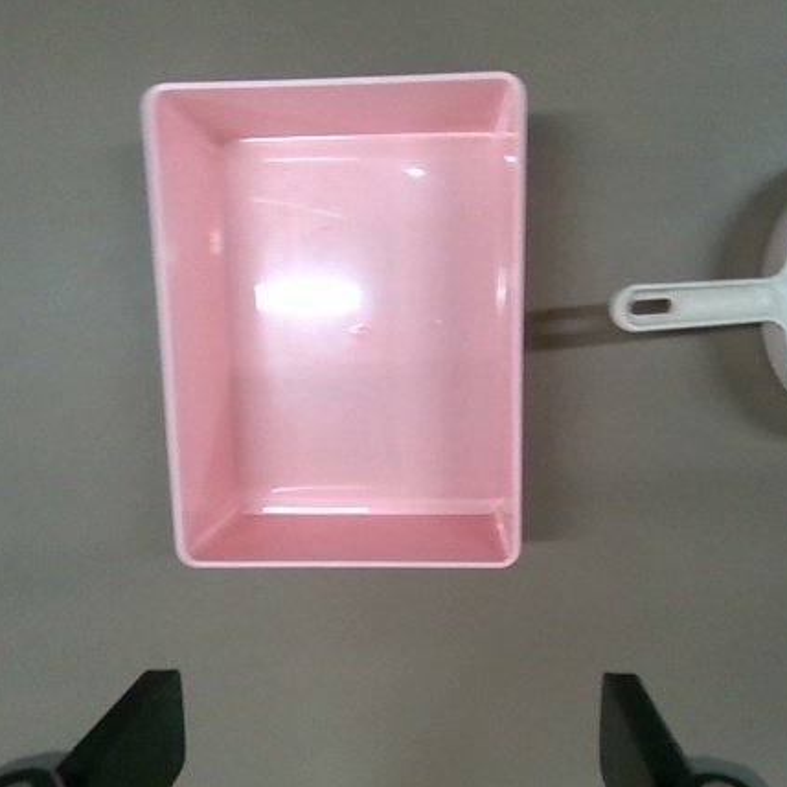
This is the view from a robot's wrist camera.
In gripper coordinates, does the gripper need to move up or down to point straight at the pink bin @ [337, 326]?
Go up.

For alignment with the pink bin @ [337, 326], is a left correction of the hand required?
Yep.

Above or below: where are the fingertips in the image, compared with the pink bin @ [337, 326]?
In the image, the fingertips are below the pink bin @ [337, 326].

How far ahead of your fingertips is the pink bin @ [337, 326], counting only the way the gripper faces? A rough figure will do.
Looks like 42 cm.

